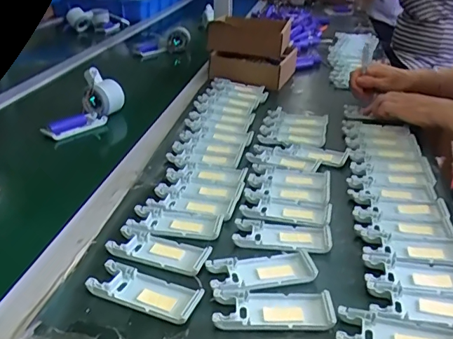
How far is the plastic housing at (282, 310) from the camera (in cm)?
41.4
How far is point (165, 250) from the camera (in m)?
0.479
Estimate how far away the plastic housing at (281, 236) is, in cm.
51.4
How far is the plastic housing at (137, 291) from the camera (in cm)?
42.9
